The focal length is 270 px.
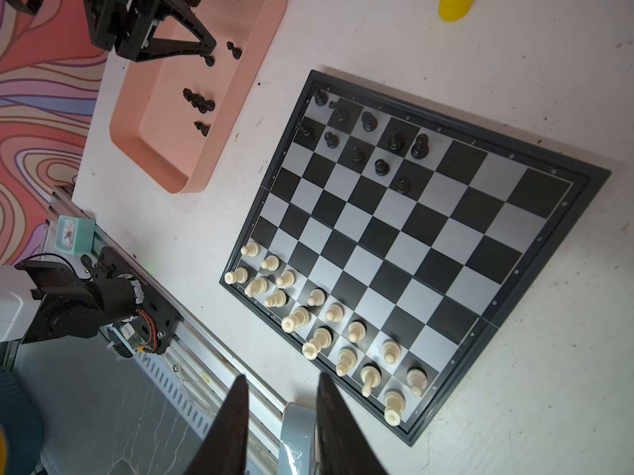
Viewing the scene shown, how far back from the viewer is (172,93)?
1.196 ft

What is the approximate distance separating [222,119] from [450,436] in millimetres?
384

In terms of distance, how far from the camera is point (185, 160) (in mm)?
358

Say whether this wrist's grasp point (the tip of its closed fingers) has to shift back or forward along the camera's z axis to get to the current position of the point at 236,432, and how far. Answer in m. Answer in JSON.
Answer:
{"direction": "back", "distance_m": 0.028}

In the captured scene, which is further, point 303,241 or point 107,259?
point 107,259

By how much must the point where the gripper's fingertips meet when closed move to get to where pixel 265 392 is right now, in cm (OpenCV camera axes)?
(-5.0, 12.7, 22.6)

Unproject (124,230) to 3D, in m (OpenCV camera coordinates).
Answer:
(-0.323, -0.010, 0.406)

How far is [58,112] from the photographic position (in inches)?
17.22

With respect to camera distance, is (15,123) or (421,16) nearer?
(421,16)

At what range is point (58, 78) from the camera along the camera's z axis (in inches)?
16.50

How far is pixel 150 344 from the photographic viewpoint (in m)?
0.371

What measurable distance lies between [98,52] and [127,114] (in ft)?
0.725

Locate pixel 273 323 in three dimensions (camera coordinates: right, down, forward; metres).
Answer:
(-0.050, 0.089, 0.291)

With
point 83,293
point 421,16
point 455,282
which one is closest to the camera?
point 455,282

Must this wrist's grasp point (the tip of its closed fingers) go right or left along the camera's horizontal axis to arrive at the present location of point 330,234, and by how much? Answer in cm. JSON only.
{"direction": "right", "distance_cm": 2.6}

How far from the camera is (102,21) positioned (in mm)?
186

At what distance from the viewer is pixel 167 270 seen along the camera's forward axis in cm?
37.5

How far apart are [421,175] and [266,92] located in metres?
0.203

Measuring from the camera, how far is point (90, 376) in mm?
435

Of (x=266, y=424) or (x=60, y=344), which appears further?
(x=60, y=344)

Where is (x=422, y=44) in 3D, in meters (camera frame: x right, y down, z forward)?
(0.096, -0.170, 0.266)

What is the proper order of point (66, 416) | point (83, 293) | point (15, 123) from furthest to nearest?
1. point (66, 416)
2. point (15, 123)
3. point (83, 293)

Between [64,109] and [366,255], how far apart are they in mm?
608

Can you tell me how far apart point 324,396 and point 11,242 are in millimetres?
719

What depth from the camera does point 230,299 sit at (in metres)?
0.337

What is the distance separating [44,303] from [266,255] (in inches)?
9.72

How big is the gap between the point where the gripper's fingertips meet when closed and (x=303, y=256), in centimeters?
19.1
